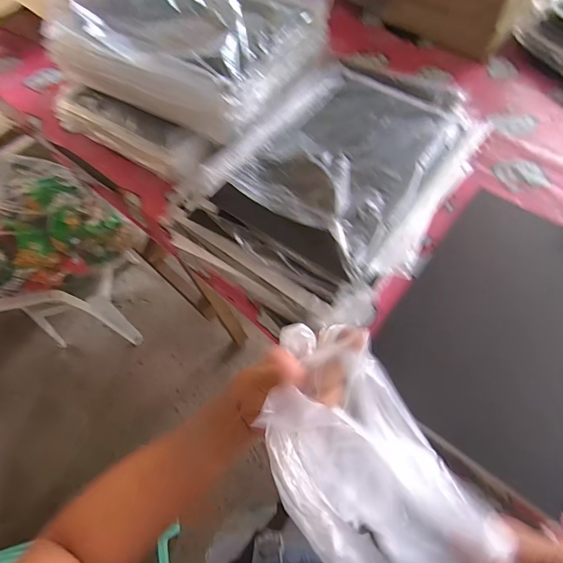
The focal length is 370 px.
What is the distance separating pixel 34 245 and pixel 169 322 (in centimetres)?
62.0

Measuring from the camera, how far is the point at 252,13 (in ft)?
2.12

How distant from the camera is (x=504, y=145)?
655mm

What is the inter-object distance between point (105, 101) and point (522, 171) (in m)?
0.72

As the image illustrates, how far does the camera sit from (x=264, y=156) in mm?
579

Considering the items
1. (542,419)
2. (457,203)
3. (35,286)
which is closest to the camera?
(542,419)

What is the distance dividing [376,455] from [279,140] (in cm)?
47.9

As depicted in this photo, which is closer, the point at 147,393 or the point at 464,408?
the point at 464,408

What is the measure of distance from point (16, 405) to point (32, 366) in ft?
0.47

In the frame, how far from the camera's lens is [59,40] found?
2.054ft

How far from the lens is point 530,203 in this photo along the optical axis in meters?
0.60

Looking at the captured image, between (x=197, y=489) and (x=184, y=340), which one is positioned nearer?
(x=197, y=489)

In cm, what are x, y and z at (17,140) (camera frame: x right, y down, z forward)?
(-93.6, -49.9, 132.0)

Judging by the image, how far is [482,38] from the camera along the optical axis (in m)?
0.79

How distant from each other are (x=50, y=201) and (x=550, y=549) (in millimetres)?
1144

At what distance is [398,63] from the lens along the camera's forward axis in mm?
806

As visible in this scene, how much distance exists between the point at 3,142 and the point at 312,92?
3.990ft

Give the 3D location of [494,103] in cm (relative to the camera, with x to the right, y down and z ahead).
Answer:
(41.4, -34.7, 72.5)

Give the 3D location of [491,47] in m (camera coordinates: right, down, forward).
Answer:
(0.449, -0.499, 0.795)

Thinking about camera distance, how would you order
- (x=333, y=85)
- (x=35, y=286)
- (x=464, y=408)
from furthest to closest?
(x=35, y=286), (x=333, y=85), (x=464, y=408)

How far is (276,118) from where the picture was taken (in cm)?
61.5

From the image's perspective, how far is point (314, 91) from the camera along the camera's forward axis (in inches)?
25.77

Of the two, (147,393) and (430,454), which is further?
(147,393)
